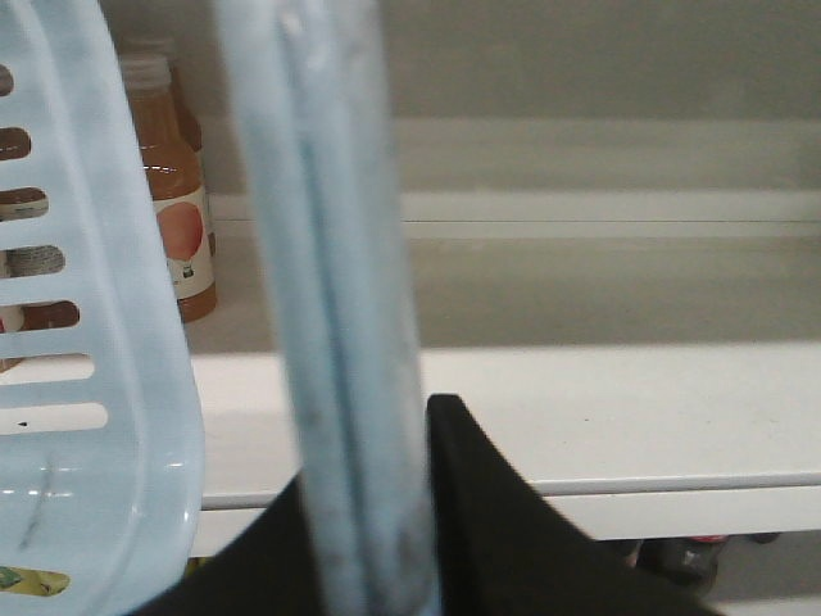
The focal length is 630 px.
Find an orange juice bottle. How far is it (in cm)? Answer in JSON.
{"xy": [169, 161], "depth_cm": 46.2}
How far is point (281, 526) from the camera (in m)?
0.08
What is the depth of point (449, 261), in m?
0.61
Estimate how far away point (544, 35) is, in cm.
57.4
